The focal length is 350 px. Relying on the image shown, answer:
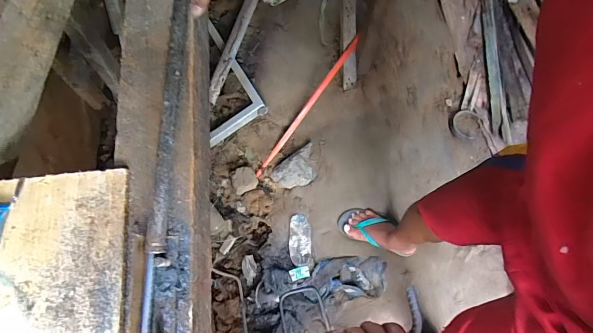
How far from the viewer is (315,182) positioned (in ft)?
4.237

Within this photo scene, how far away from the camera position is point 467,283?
3.916ft

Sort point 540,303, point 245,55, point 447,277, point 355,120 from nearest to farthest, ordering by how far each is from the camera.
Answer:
point 540,303 < point 447,277 < point 355,120 < point 245,55

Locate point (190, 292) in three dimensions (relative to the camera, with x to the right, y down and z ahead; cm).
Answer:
(-12.5, 14.9, 41.6)

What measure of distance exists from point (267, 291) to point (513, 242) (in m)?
0.847

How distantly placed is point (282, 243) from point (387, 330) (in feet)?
2.915

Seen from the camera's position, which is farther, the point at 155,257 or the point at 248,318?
the point at 248,318

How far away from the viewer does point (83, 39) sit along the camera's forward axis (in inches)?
43.37

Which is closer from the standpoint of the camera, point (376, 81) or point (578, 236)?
point (578, 236)

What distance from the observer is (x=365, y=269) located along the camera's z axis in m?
1.199

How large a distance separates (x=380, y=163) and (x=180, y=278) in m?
1.014

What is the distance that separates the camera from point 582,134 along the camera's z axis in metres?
0.247

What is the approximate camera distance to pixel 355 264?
3.951ft

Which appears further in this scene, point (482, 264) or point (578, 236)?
point (482, 264)

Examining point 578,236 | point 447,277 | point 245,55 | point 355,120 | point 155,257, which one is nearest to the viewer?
point 578,236

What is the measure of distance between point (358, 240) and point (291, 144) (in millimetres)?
428

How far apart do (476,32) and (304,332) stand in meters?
1.327

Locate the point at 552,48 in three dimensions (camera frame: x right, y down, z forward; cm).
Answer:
(18.2, -8.4, 25.2)

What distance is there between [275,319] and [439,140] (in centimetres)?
88.3

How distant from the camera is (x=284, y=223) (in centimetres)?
124.9

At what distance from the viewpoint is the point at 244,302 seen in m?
1.222

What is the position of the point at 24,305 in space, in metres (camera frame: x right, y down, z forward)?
(-0.304, 0.155, 0.396)

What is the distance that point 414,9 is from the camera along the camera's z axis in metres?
1.408
